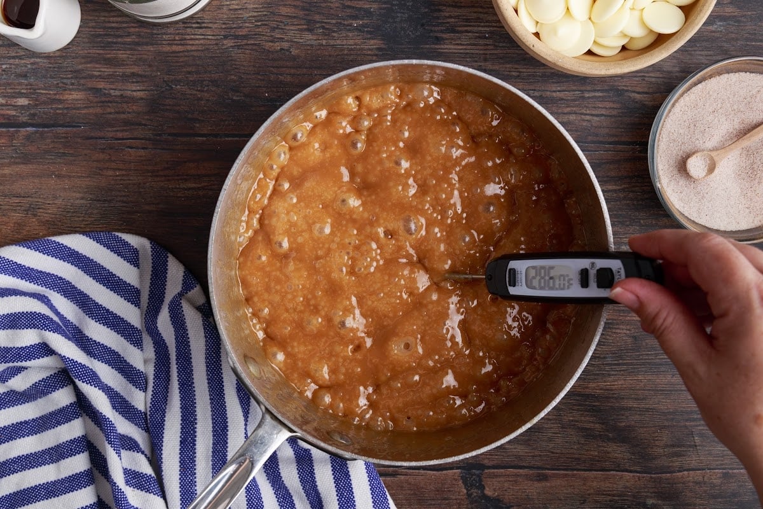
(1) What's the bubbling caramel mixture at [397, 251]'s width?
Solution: 170 millimetres.
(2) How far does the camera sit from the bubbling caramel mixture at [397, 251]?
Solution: 442 millimetres.
